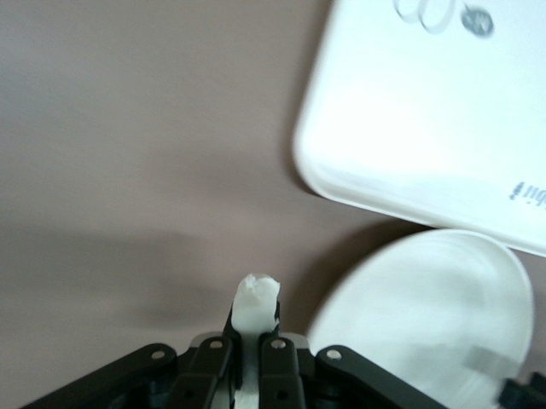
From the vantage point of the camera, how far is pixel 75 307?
0.19m

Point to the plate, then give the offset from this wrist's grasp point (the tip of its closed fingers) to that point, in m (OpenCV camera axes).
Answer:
(435, 316), offset (0.138, 0.025, 0.098)

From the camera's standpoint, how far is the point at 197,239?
0.648 ft

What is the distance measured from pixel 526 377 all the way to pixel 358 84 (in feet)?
1.07

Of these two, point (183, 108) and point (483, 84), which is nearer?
point (183, 108)

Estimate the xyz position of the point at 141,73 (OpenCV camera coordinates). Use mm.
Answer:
(-70, -70, 171)

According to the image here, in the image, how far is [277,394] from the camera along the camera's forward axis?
8.6 centimetres

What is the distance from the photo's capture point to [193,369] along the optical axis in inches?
4.00

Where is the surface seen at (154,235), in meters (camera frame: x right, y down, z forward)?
(-0.070, 0.016, 0.190)

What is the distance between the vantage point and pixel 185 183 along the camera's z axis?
189 mm

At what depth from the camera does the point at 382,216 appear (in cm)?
22.9

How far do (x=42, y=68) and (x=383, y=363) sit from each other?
0.956ft

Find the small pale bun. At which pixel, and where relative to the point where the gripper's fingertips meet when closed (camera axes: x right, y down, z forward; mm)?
(256, 303), offset (3, -27, -43)

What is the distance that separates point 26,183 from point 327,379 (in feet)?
0.56

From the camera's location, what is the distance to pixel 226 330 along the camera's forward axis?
132 mm

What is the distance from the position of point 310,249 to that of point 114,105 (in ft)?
0.47

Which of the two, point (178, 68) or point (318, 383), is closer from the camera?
point (318, 383)

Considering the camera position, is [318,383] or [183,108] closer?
[318,383]

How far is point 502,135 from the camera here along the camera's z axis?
240 millimetres

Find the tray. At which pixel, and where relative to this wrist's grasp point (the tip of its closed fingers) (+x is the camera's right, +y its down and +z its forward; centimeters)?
(426,102), offset (11.0, -13.2, 5.3)
